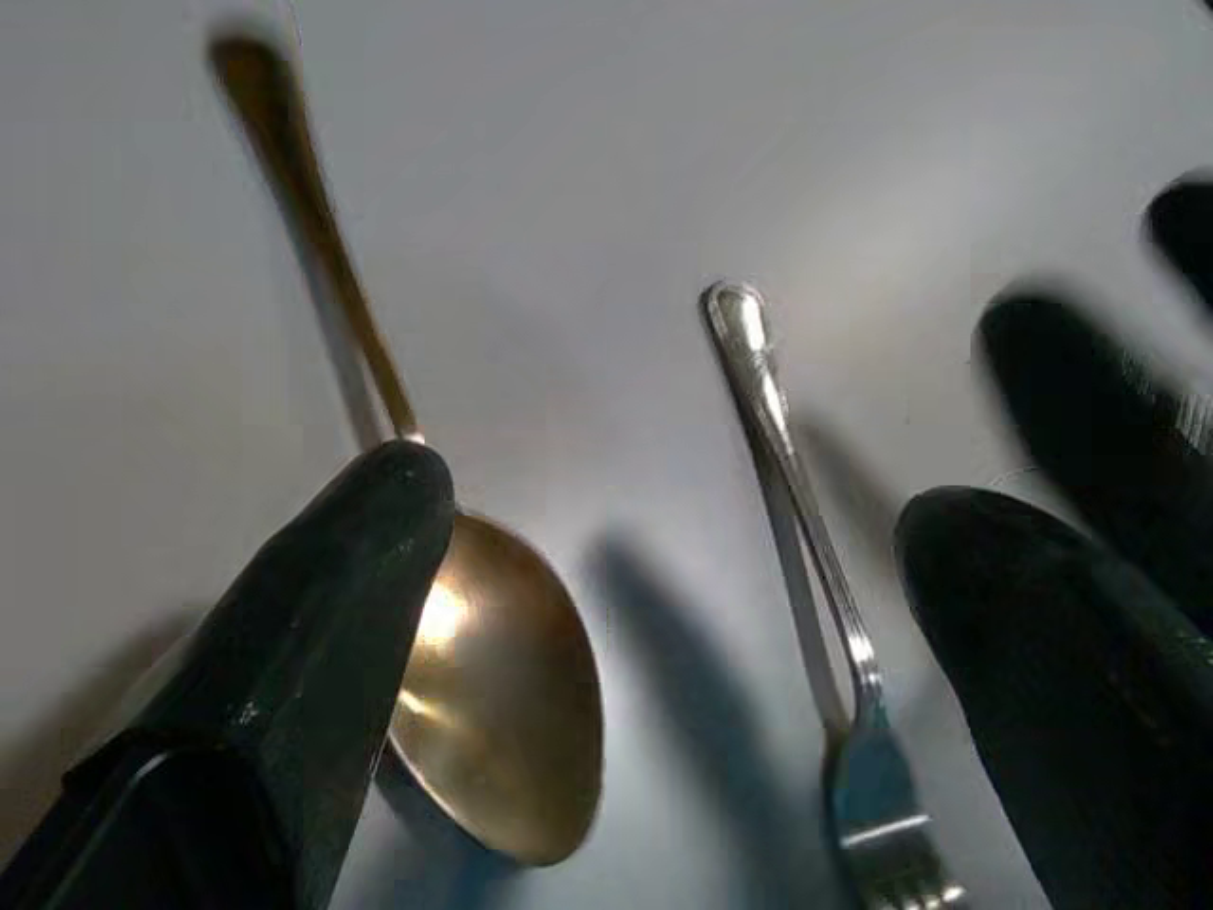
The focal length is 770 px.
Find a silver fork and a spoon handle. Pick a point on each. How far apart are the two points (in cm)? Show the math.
Silver fork: pixel (878, 819), depth ≈ 17.1 cm
Spoon handle: pixel (740, 327), depth ≈ 21.9 cm
Difference in the image plane ≈ 12.1 cm
Depth difference = 21.9 - 17.1 = 4.8 cm
Total distance = √(difference in the image plane² + depth difference²) = √(12.1² + 4.8²) = 13.0 cm
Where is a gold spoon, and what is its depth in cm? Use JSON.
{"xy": [499, 706], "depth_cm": 13.2}
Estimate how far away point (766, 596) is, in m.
0.185
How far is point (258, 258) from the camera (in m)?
0.163
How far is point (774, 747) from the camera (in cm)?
16.9
